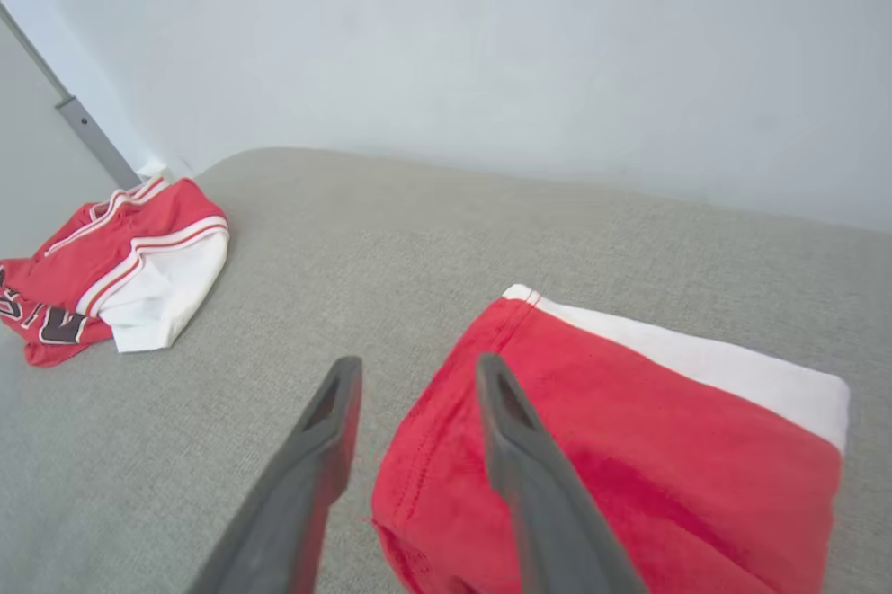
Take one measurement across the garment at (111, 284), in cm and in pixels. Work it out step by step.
Physical size ≈ 19.8 cm
Edge pixels: (26, 340), (221, 213)
Size in pixels = √((221 - 26)² + (340 - 213)²) = 233 px
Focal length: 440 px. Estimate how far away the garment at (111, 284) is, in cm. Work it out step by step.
Depth = focal length · physical size / size in pixels = 440 · 19.8 / 233 = 37.4 cm
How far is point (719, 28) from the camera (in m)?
0.347
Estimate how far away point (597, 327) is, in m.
0.255
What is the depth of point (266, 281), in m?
0.354
